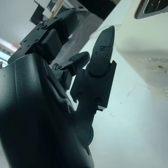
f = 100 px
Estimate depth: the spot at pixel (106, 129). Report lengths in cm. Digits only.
27.0
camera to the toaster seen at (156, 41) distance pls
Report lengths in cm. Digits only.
10.9
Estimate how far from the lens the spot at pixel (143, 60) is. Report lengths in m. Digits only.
0.131
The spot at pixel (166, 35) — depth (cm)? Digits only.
10.4
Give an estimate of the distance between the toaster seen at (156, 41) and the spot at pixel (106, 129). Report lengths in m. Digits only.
0.226
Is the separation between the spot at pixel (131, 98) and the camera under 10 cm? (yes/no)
no
